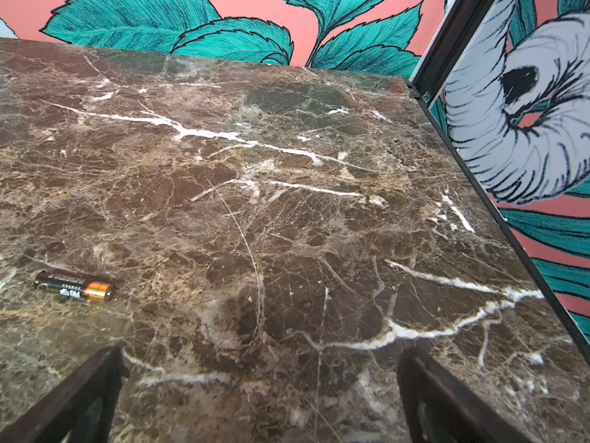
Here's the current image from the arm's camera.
- How far ahead of the fingertips, along the approach axis, is the battery?
- Approximately 6.4 cm.
- If I wanted my jaws lined up with the battery, how far would I slide sideways?
- Left by 10.2 cm.
